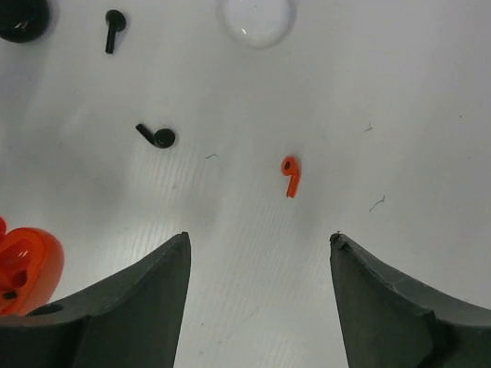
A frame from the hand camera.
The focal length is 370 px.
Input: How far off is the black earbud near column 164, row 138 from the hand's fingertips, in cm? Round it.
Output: The gap is 17 cm.
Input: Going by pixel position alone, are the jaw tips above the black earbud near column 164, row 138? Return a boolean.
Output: False.
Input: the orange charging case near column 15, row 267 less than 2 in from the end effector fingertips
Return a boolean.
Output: False
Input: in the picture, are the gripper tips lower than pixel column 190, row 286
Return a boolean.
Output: False.
